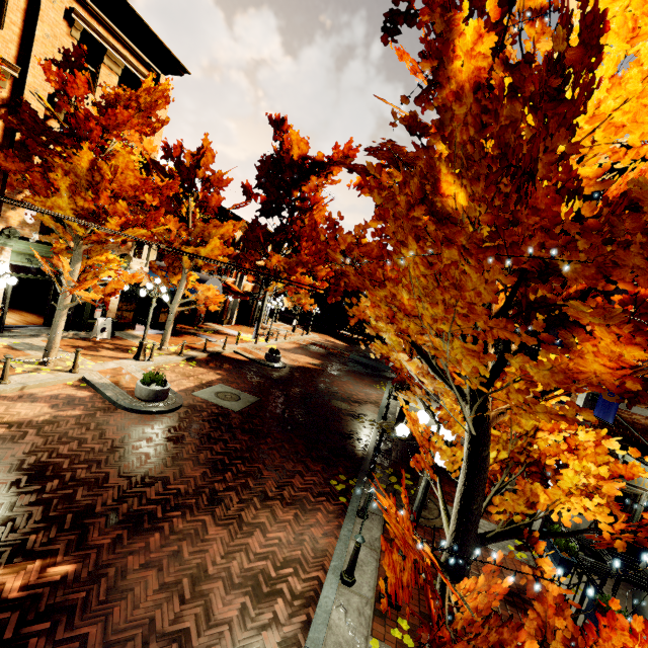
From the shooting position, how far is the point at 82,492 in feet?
21.0

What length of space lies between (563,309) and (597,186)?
3.09 feet

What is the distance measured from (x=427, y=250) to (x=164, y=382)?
10790 mm

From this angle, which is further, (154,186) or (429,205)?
(154,186)

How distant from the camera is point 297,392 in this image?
53.8ft

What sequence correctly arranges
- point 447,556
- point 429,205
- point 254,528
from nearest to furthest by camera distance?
1. point 429,205
2. point 447,556
3. point 254,528

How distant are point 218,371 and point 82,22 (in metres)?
14.6

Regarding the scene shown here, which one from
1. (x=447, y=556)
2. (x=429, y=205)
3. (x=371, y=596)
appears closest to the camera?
(x=429, y=205)

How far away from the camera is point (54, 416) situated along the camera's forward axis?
340 inches

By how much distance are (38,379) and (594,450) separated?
1353cm

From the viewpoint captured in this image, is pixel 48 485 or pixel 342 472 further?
pixel 342 472

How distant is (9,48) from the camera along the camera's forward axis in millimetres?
10500

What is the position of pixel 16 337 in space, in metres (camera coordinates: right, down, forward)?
(-12.26, 0.55, 12.93)

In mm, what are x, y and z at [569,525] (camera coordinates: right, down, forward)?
(2379, 1957, 3139)

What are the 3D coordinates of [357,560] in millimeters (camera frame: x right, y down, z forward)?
(676, 4709, 6453)

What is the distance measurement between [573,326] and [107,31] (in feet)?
62.5

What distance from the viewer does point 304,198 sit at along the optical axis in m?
23.9

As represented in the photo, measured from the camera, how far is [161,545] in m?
5.75

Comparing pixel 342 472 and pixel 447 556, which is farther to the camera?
pixel 342 472

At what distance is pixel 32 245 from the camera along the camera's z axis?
12.5 m

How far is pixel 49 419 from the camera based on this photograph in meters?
8.45

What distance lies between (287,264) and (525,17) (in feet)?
69.8

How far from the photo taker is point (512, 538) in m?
3.51
